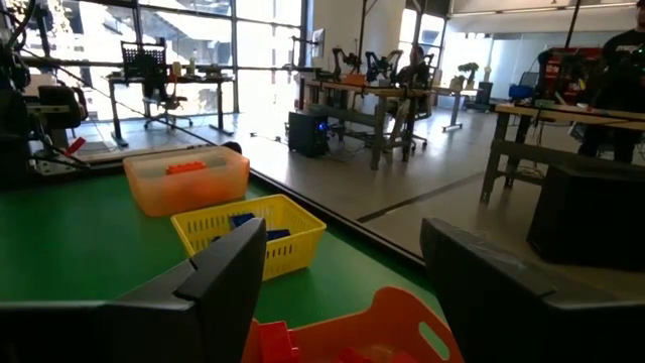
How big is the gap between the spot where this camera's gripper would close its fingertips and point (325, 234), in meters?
0.380

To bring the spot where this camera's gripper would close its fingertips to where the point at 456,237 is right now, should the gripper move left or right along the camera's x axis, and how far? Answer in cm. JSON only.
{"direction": "right", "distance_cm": 2.5}

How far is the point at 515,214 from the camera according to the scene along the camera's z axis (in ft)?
9.100

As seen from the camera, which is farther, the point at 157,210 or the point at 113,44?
the point at 113,44

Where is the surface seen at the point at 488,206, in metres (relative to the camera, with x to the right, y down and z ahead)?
(1.464, 0.213, 2.854)

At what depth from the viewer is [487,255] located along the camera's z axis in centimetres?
7.6

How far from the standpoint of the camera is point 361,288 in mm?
372

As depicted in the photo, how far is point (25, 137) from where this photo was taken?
1.896 feet

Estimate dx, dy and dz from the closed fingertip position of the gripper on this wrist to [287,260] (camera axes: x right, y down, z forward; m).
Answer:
(-0.048, 0.073, 0.272)

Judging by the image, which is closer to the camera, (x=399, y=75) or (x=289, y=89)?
(x=399, y=75)

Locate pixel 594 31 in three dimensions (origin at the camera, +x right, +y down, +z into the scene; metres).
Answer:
(3.295, -1.803, 3.918)

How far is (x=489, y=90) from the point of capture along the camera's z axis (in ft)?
14.471

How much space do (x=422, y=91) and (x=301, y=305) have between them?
364.7 centimetres

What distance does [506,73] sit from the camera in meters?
4.291

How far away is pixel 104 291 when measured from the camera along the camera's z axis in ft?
1.129

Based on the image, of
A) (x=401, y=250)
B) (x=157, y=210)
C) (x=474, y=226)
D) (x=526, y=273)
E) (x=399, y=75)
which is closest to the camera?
(x=526, y=273)

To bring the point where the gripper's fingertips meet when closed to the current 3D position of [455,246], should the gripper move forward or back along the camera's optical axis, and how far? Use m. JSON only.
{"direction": "back", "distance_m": 0.025}

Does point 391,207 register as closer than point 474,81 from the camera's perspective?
Yes

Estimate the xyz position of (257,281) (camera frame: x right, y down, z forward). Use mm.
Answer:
(-18, 29, 94)

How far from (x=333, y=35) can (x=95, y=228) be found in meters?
4.609

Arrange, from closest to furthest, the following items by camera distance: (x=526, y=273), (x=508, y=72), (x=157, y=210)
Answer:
1. (x=526, y=273)
2. (x=157, y=210)
3. (x=508, y=72)

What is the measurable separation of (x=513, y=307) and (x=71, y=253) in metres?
0.498

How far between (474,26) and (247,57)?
3.072m

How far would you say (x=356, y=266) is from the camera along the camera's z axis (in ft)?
1.352

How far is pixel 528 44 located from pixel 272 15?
3.361 meters

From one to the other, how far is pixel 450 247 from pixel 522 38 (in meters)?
5.094

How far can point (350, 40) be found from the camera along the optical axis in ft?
14.919
